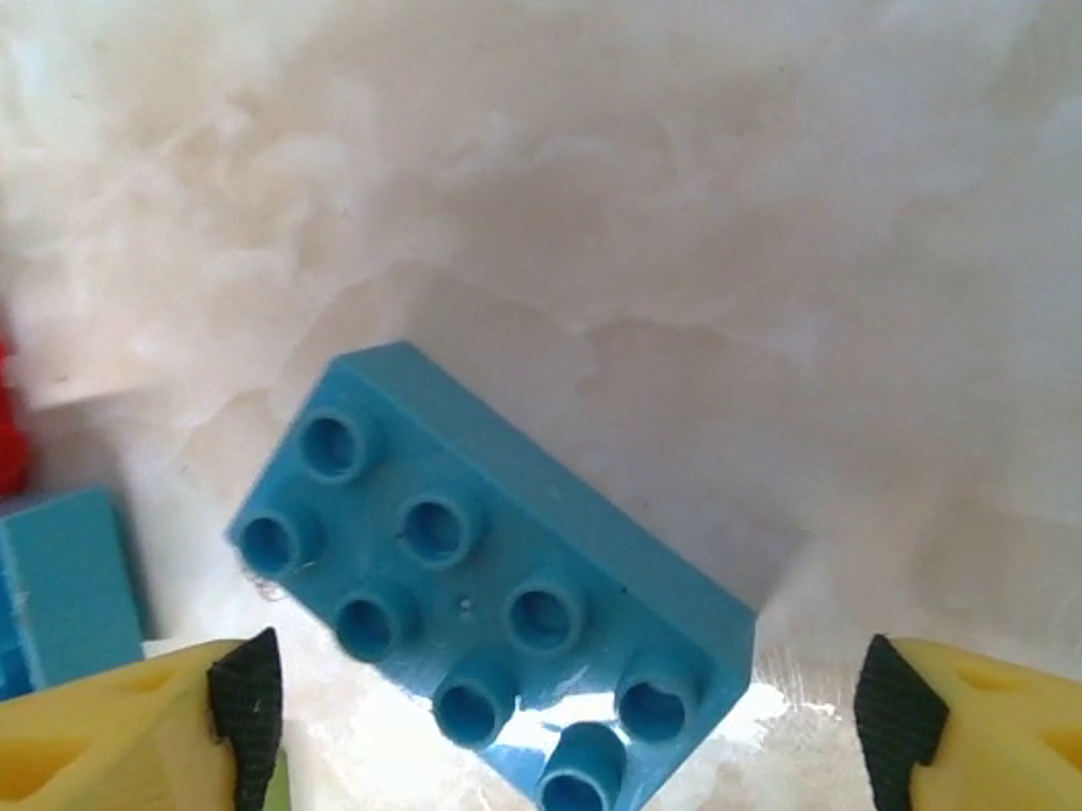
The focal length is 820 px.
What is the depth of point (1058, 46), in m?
0.092
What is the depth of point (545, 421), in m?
0.114
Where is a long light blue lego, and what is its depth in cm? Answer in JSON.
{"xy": [567, 648], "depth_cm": 9.5}
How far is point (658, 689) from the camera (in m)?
0.099
